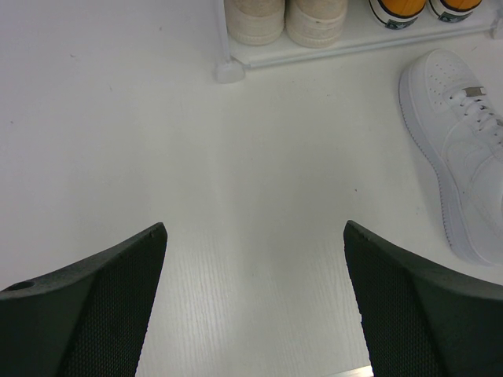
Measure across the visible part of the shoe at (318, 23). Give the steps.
Real size ≈ 7.4 cm
Edge pixels: (286, 23), (343, 23)
Apparent size = 343 - 286 = 57 px
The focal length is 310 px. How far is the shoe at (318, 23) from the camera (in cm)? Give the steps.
Distance = focal length * real size / apparent size = 310 * 7.4 / 57 = 40.2 cm
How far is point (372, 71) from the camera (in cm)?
43.3
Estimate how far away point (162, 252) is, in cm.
14.2
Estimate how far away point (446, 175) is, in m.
0.38
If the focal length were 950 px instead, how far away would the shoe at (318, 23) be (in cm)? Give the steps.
Distance = focal length * real size / apparent size = 950 * 7.4 / 57 = 123.3 cm
